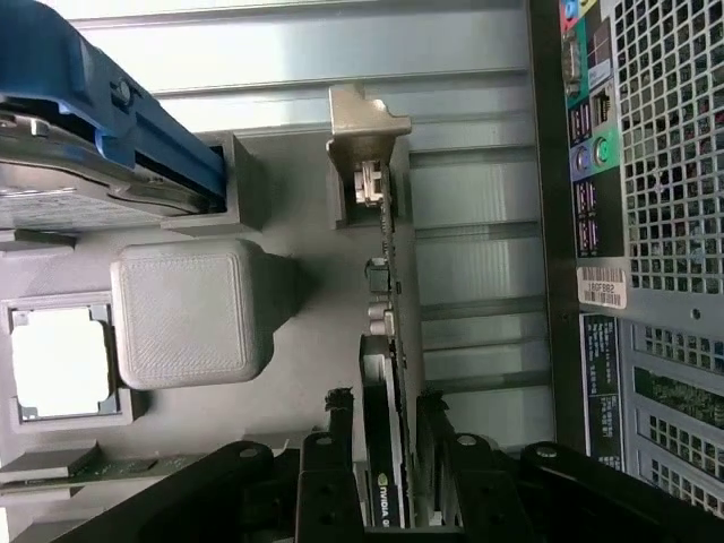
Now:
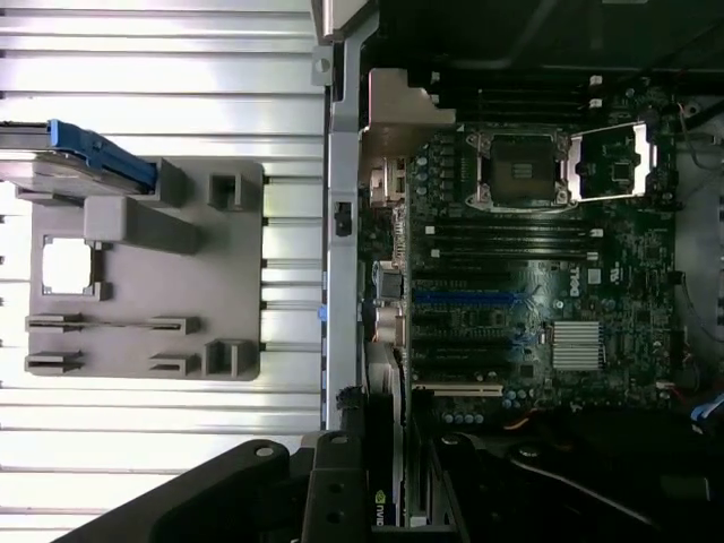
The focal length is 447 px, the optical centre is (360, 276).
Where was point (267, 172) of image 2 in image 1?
[415, 147]
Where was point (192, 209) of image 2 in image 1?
[284, 231]
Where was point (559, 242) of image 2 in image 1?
out of view
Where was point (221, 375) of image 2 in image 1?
out of view
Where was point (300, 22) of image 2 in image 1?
out of view
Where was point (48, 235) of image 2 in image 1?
[17, 309]
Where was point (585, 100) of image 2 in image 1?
out of view
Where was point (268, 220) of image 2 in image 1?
[423, 234]
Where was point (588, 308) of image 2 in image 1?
out of view
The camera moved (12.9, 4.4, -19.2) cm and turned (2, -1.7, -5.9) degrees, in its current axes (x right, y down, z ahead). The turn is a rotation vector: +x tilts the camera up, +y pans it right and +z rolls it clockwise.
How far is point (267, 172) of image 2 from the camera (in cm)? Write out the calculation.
Same point in image 1: (415, 147)
Lens distortion: small
Without the rotation = (415, 147) rotated by (-2, 1.7, 5.9) degrees = (440, 170)
Parallax in x = 440 - 267 = 173 px
Pixels from centre = 440 - 360 = 80 px
Depth = (focal length * move right - pixels from centre * move ahead) / parallax = (447 * 12.9 - 80 * (-19.2)) / 173 = (5766.3 - (-1536)) / 173 = 7302.3 / 173 = 42.2 cm
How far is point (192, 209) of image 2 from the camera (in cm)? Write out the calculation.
Same point in image 1: (284, 231)
Lens distortion: small
Without the rotation = (284, 231) rotated by (-2, 1.7, 5.9) degrees = (302, 240)
Parallax in x = 302 - 192 = 110 px
Pixels from centre = 302 - 360 = -58 px
Depth = (focal length * move right - pixels from centre * move ahead) / parallax = (447 * 12.9 - (-58) * (-19.2)) / 110 = (5766.3 - 1113.6) / 110 = 4652.7 / 110 = 42.3 cm
